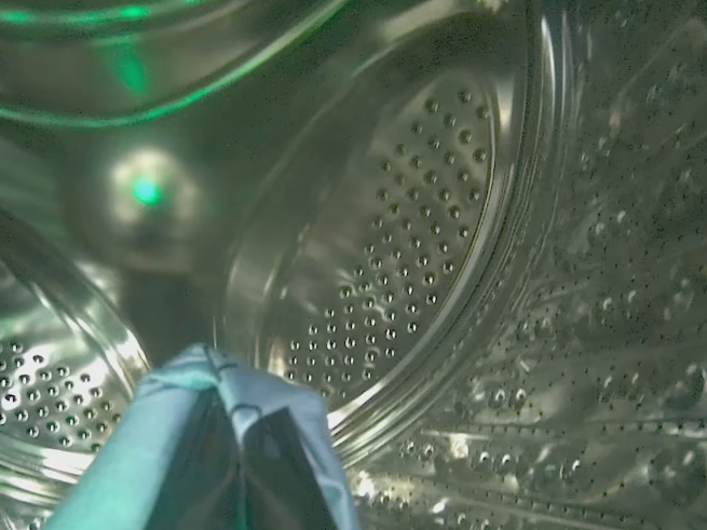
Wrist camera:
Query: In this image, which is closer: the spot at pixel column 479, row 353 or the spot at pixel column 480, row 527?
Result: The spot at pixel column 480, row 527 sits closer.
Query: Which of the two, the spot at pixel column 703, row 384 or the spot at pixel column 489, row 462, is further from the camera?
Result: The spot at pixel column 489, row 462 is the more distant one.
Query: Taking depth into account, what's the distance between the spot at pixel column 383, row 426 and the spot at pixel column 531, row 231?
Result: 0.149 metres
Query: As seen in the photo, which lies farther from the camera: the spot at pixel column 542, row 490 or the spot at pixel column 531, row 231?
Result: The spot at pixel column 531, row 231 is more distant.
